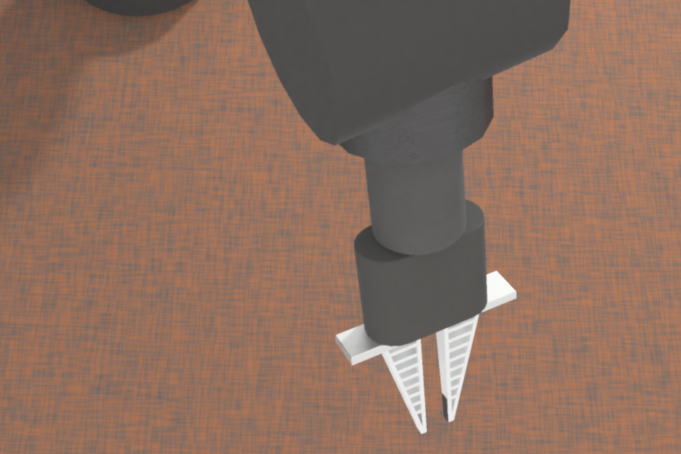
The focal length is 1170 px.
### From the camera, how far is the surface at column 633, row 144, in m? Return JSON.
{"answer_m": 0.921}

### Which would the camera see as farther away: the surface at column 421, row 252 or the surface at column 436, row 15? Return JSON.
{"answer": "surface at column 421, row 252"}

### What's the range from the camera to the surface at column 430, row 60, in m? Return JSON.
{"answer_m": 0.506}

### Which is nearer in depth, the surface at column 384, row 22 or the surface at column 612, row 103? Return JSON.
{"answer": "surface at column 384, row 22"}

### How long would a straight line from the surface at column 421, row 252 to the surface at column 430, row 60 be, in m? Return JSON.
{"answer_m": 0.132}

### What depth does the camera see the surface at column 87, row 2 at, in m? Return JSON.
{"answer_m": 0.963}

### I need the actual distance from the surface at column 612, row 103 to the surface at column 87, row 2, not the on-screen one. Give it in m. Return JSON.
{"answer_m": 0.434}

